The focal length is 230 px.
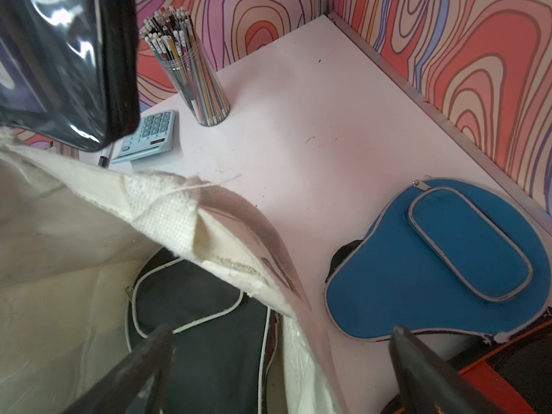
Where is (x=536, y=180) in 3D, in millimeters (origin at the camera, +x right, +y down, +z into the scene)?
(399, -38, 348)

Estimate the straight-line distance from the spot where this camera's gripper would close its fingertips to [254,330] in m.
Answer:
0.210

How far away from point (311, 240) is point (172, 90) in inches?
21.47

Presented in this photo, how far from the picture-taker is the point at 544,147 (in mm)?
323

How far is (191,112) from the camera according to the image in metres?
0.519

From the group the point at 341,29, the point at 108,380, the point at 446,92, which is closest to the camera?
the point at 108,380

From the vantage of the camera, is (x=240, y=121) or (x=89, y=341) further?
(x=240, y=121)

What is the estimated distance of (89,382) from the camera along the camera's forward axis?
282 millimetres

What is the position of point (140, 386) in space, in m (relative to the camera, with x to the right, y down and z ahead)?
(-0.042, 0.052, 0.072)

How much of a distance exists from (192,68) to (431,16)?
0.422 metres

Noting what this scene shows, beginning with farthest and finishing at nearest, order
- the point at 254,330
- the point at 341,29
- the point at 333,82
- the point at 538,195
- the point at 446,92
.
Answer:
the point at 341,29
the point at 333,82
the point at 446,92
the point at 538,195
the point at 254,330

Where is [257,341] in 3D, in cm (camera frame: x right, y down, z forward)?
(-2.2, 15.1, 27.8)

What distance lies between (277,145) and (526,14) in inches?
14.77

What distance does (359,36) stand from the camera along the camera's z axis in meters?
0.563

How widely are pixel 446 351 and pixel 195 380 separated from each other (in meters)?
0.320

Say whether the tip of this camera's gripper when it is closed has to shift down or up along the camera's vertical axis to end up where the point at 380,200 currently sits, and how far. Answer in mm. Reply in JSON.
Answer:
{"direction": "up", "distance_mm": 61}

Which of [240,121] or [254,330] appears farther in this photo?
[240,121]

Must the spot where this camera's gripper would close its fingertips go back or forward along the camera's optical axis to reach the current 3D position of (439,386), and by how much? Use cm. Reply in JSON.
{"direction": "back", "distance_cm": 2.7}

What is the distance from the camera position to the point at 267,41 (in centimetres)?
64.7

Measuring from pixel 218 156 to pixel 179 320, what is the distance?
302 millimetres

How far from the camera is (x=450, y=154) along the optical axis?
39.2 cm

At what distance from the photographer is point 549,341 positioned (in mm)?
259

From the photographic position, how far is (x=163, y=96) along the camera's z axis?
2.082 ft

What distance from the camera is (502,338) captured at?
0.263 meters

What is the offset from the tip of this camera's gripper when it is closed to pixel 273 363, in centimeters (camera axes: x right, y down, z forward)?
(-0.6, 13.7, 20.3)

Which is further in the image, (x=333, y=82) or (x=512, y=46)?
(x=333, y=82)

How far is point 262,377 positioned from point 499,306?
0.295 m
